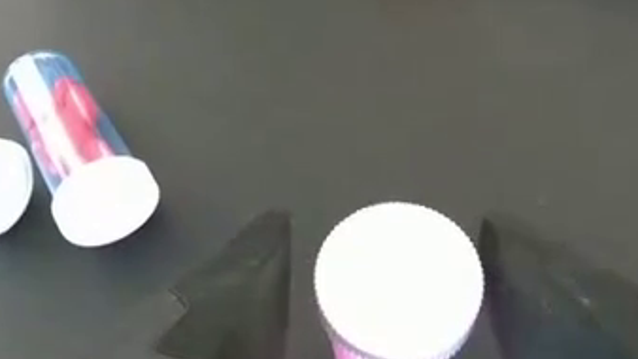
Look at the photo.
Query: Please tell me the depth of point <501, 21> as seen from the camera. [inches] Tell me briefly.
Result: Point <501, 21> appears at a camera distance of 8.2 in.
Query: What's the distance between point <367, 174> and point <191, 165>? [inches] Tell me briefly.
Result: The distance separating point <367, 174> and point <191, 165> is roughly 2.1 in.
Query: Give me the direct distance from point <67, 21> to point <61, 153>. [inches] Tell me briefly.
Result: The distance from point <67, 21> to point <61, 153> is 3.2 in.
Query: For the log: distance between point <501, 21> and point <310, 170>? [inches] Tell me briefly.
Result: The real-world distance between point <501, 21> and point <310, 170> is approximately 3.5 in.
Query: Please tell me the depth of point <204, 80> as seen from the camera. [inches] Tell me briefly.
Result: Along the camera's viewing axis, point <204, 80> is 8.0 in out.
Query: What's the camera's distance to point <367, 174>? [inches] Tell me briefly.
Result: The distance between the lens and point <367, 174> is 7.1 in.
